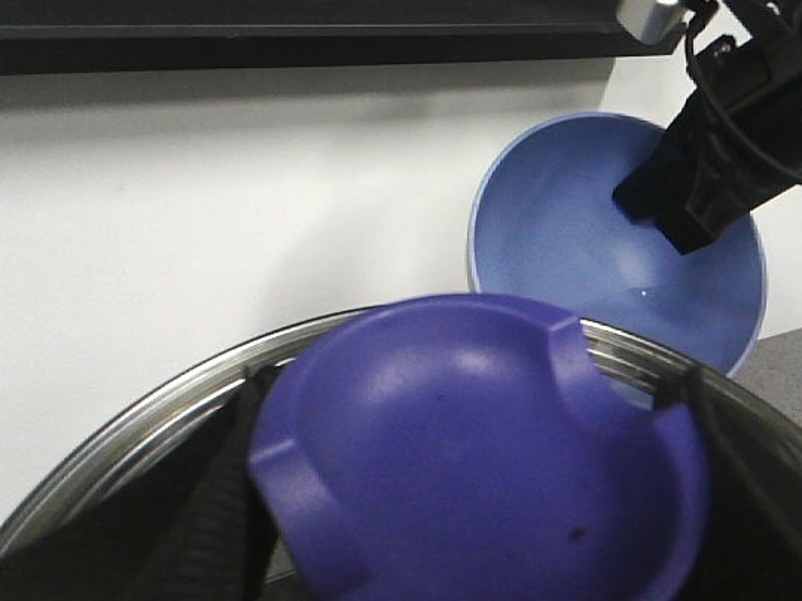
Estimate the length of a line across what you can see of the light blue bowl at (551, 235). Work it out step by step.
Real size ≈ 13.9 cm
Edge pixels: (483, 180), (764, 273)
Apparent size = √((764 - 483)² + (273 - 180)²) = 296 px
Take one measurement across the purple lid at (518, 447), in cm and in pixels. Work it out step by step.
Real size ≈ 5.8 cm
Edge pixels: (252, 447), (701, 447)
Apparent size = 701 - 252 = 449 px
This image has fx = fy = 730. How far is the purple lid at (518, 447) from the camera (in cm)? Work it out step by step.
Depth = focal length × real size / apparent size = 730 × 5.8 / 449 = 9.4 cm
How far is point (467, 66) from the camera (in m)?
0.518
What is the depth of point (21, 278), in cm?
41.9
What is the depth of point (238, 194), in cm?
46.5
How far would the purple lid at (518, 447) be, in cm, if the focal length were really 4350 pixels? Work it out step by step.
Depth = focal length × real size / apparent size = 4350 × 5.8 / 449 = 56.2 cm
